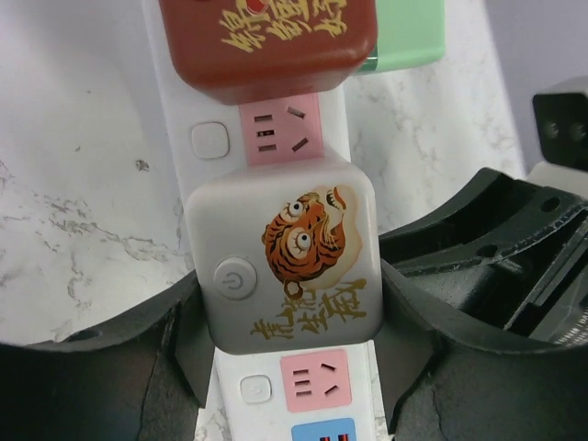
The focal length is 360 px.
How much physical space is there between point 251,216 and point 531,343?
74 mm

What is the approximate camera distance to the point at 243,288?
10.9cm

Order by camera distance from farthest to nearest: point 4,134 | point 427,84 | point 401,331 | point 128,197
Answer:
1. point 427,84
2. point 128,197
3. point 4,134
4. point 401,331

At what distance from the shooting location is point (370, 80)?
25.7 cm

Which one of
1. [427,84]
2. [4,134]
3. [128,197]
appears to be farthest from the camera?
[427,84]

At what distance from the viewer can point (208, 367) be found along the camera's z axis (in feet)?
0.40

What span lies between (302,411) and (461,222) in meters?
0.13

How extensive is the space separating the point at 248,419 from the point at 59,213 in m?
0.14

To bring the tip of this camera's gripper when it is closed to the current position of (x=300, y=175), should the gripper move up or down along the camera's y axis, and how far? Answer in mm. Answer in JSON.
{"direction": "up", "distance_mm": 32}

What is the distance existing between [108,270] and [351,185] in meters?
0.12

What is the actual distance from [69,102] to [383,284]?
0.15m

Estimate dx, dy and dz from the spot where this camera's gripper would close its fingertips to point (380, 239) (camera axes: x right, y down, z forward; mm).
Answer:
(47, -9, 53)

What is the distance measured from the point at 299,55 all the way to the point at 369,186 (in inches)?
1.61

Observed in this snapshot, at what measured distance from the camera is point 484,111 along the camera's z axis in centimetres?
35.9

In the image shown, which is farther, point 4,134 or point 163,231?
point 163,231

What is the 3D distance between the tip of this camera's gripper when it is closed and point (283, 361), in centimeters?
6.0

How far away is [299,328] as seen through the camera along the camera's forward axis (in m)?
0.11

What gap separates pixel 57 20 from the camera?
14.5cm

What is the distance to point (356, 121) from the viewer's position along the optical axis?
0.826 ft

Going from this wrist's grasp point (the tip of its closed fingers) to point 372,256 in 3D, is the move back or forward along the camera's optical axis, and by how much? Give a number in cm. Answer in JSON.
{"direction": "back", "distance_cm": 3.9}

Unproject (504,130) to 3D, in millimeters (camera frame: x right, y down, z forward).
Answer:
(224, -100, 390)

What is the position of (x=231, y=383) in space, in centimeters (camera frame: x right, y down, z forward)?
(-3.5, 8.2, 18.2)

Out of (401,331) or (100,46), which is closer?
(401,331)

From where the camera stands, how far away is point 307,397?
0.19 m

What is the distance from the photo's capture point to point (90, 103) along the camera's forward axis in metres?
0.15

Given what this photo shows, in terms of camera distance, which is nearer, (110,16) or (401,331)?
(401,331)

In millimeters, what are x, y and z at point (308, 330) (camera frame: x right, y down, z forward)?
(3, 34, 113)
